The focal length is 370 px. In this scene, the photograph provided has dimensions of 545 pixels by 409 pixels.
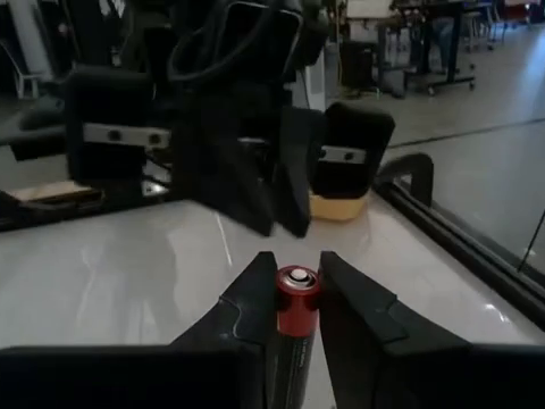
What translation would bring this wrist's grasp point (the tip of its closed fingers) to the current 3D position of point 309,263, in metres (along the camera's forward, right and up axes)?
(0.295, 0.034, -0.045)

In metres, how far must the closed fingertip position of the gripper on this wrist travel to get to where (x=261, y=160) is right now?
0.09

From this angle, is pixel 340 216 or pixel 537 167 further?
pixel 537 167

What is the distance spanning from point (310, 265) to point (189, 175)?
0.802ft

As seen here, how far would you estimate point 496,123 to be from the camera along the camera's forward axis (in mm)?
3319

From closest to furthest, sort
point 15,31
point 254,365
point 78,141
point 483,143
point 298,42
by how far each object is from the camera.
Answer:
point 254,365 → point 78,141 → point 298,42 → point 483,143 → point 15,31

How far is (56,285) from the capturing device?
15.96 inches

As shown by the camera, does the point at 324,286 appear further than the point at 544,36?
No

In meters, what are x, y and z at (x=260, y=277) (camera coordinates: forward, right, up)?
(0.085, -0.003, -0.017)

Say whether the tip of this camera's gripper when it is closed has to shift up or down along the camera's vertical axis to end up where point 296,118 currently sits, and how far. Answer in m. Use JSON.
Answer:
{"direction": "up", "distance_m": 0.067}

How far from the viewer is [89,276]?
0.42 m

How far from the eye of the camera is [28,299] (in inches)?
15.24

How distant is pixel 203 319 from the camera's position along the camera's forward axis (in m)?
0.07

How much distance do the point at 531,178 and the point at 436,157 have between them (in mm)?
625

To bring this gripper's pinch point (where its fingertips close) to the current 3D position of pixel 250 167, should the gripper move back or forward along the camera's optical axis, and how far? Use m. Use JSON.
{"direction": "forward", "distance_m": 0.062}

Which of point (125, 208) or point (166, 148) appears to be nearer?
point (166, 148)

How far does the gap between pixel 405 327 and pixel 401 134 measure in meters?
3.48

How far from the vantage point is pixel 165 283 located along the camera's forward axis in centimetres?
39.5

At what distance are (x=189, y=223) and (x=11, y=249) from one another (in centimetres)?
24.1

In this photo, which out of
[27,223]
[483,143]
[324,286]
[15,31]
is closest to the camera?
[324,286]

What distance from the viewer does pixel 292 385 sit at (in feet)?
0.35

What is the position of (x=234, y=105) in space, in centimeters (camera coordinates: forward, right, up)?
(19.8, -2.1, 5.3)

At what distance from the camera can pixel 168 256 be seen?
438 millimetres

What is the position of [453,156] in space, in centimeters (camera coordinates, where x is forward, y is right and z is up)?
(279.6, 134.9, 36.0)

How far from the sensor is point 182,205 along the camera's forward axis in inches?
21.86

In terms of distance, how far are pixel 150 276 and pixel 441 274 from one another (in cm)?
30.6
